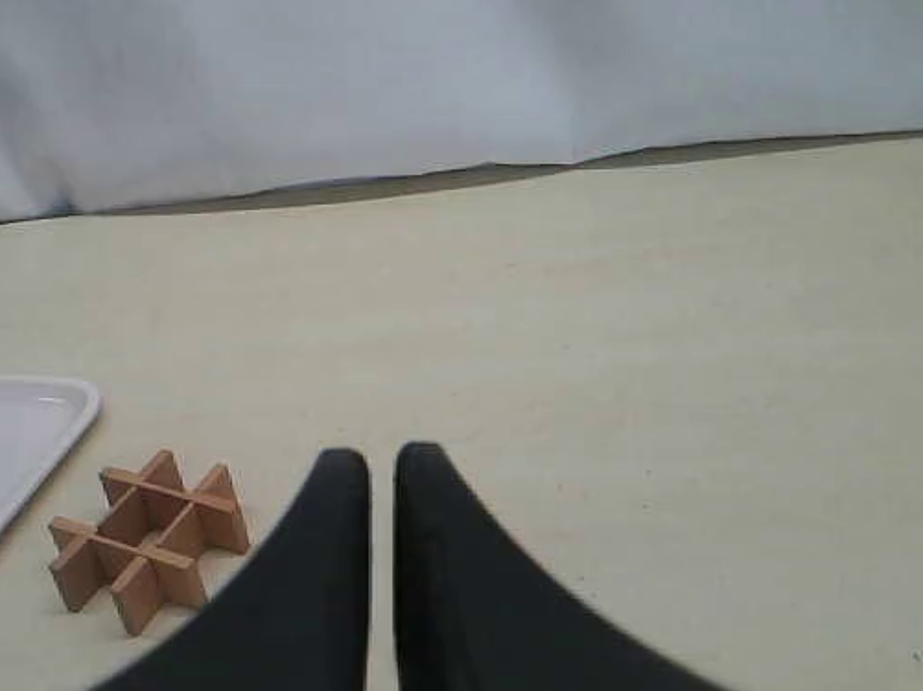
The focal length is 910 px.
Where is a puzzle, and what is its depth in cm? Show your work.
Pixel: (140, 553)
Endpoints: (56, 581), (236, 499)
Span in the image = √((236 − 56)² + (581 − 499)²) = 198 px
Real span ≈ 7.8 cm
Depth = focal length × real span ÷ span in the image = 910 × 7.8 ÷ 198 = 35.8 cm
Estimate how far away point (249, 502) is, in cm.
41.8
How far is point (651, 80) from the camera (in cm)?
65.4
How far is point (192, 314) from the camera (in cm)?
57.9
